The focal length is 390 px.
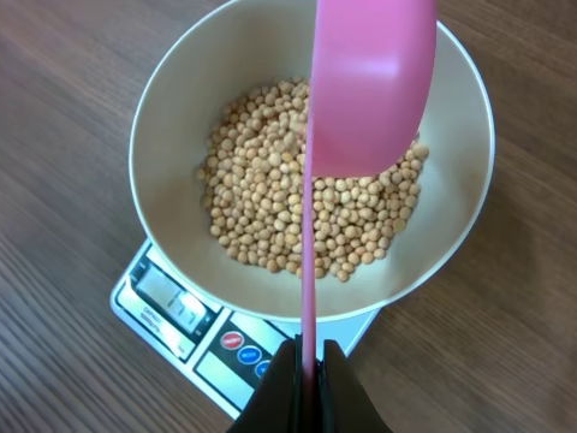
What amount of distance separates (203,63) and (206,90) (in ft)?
0.05

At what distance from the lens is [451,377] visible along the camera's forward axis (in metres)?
0.23

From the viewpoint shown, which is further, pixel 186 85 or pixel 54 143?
pixel 54 143

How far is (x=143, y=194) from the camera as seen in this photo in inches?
7.42

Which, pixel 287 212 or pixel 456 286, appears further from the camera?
pixel 456 286

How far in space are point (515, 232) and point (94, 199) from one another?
1.001 feet

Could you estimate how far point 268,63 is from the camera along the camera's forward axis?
0.23m

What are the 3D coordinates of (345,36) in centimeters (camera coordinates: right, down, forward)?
(1.4, -4.4, 9.4)

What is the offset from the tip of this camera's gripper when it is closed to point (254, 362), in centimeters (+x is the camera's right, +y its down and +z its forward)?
(-2.6, 5.5, 14.6)

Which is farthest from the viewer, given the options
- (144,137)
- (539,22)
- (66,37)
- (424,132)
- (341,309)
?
(66,37)

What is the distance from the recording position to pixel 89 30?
1.139ft

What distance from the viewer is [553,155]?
0.831ft

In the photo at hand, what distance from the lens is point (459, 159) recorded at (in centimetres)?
18.7

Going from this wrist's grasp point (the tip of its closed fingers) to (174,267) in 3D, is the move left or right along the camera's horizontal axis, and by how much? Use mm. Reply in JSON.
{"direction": "left", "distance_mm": 55}

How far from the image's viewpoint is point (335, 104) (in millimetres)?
99

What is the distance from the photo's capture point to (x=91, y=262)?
0.30 m

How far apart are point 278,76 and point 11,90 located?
0.26 metres

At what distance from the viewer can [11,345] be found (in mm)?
292

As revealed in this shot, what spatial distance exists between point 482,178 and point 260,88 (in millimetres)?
146

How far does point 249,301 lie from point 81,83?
269 millimetres

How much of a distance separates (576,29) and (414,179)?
18.6 cm

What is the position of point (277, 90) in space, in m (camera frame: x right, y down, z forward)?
(-0.007, -0.077, 0.239)

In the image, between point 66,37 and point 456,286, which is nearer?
point 456,286

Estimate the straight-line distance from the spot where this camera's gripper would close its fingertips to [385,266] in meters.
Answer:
0.12

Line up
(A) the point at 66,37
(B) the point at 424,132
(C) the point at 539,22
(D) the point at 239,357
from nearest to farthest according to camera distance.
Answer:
(B) the point at 424,132 < (D) the point at 239,357 < (C) the point at 539,22 < (A) the point at 66,37

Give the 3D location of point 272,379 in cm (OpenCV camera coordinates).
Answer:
(-0.3, 3.0, 7.2)

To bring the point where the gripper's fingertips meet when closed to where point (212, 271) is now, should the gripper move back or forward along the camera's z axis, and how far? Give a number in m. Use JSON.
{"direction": "forward", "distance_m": 0.099}
